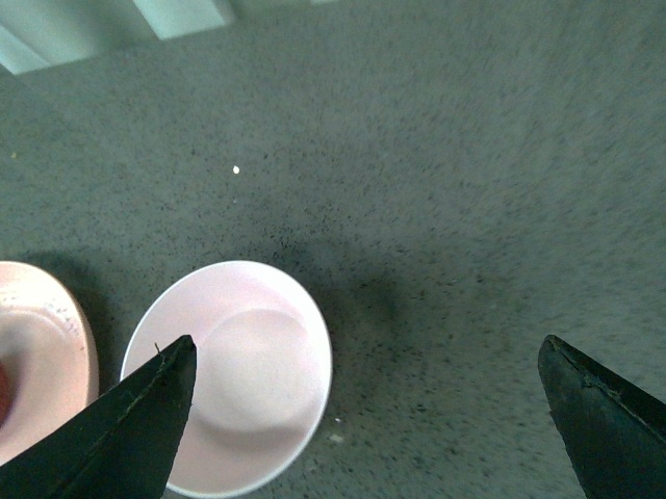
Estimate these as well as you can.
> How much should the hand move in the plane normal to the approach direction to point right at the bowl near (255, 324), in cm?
5.8 centimeters left / 10.1 centimeters down
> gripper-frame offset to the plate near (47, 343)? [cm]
21.3 centimeters left / 13.2 centimeters down / 14.5 centimeters forward
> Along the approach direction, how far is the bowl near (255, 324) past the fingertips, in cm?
13.0 centimeters
